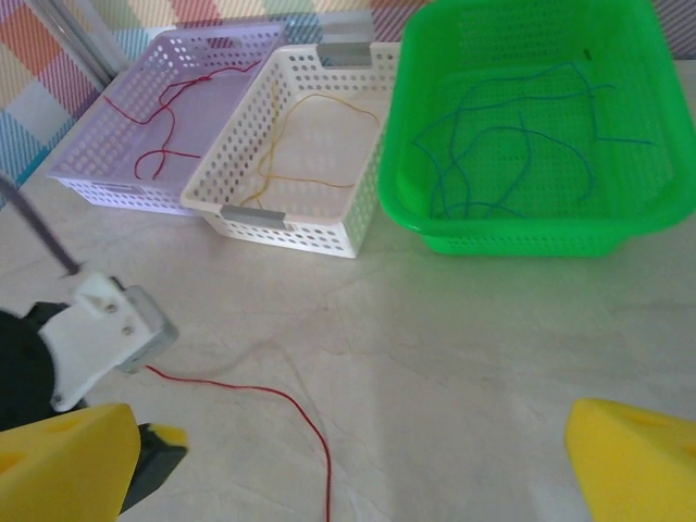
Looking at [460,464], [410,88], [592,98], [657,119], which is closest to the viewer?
[460,464]

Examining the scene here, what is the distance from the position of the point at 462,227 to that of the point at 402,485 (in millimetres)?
221

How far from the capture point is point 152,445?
0.272 meters

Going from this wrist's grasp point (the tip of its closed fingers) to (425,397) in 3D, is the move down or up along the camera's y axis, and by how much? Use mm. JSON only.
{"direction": "down", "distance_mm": 87}

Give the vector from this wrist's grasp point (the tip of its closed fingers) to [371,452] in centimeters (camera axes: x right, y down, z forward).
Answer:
(2.3, 13.2, 28.0)

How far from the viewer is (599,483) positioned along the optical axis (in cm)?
8.2

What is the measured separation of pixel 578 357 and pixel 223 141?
455 millimetres

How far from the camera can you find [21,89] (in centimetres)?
76.7

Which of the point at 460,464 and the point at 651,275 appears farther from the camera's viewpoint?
the point at 651,275

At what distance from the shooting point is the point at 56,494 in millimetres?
70

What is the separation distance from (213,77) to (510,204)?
57.6 centimetres

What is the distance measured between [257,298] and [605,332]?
1.151ft

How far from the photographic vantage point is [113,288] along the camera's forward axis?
26.6cm

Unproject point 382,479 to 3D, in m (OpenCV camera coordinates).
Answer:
(0.033, 0.183, 0.360)

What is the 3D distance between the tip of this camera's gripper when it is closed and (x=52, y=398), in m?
0.163

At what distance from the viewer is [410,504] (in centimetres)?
34.5

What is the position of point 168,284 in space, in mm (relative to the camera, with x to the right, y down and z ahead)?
(-218, 27, 532)

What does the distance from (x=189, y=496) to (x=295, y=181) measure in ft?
1.247

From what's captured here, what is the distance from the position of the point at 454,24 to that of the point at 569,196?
10.99 inches

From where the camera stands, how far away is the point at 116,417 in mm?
88

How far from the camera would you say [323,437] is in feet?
1.277

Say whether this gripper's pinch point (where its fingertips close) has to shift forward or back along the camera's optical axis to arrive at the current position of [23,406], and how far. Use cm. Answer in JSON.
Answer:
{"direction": "forward", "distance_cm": 8.2}

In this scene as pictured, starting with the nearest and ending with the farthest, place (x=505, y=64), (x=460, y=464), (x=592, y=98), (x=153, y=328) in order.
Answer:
(x=153, y=328) → (x=460, y=464) → (x=592, y=98) → (x=505, y=64)

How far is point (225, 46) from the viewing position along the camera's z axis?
71.1 centimetres

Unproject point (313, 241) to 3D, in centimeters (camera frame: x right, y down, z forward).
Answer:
(-3.2, -2.3, 47.6)

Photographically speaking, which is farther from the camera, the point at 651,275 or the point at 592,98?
the point at 592,98
